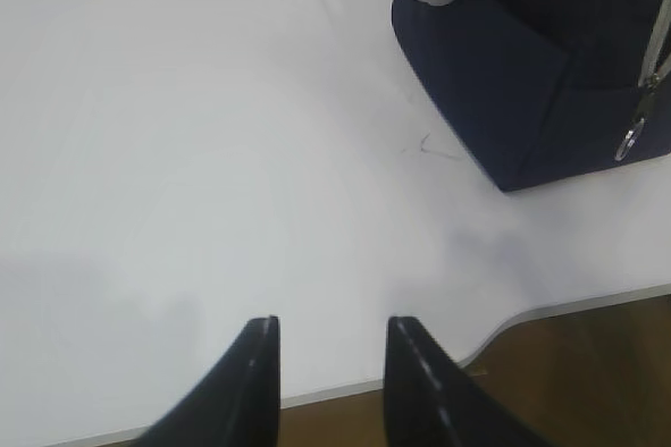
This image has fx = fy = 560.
My fingers vs the curved cut-out at (502, 326): how far apart, left to right?
It's 0.110 metres right.
if the hand moves 0.09 metres straight ahead, does it still fall short of the curved cut-out at (502, 326)
Return a boolean.
true
